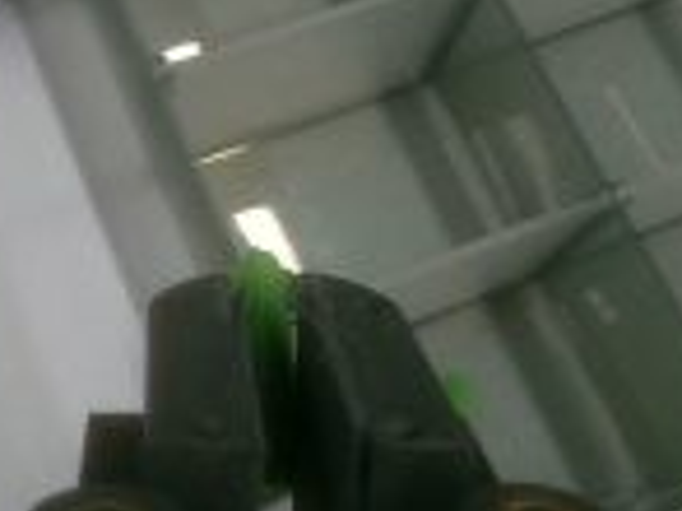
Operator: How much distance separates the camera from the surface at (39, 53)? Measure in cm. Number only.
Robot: 20.9
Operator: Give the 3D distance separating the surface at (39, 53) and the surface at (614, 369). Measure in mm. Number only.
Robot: 131
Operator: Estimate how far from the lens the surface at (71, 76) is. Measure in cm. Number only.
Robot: 20.9
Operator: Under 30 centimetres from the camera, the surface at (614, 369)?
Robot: yep
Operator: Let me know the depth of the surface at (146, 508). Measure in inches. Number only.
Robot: 2.7
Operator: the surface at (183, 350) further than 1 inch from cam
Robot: yep
